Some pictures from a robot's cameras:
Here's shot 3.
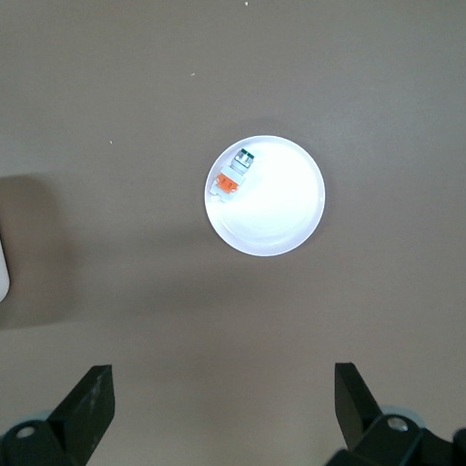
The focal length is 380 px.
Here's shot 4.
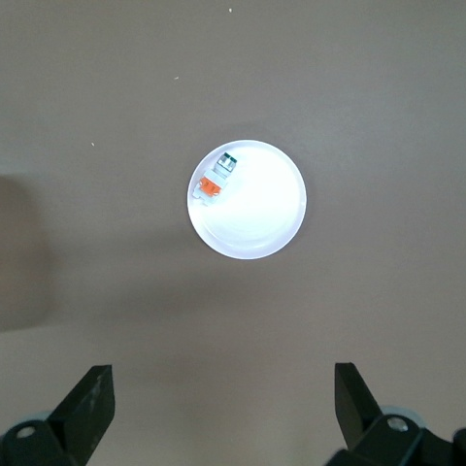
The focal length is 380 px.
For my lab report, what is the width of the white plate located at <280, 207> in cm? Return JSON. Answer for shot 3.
{"estimate_cm": 18.5}
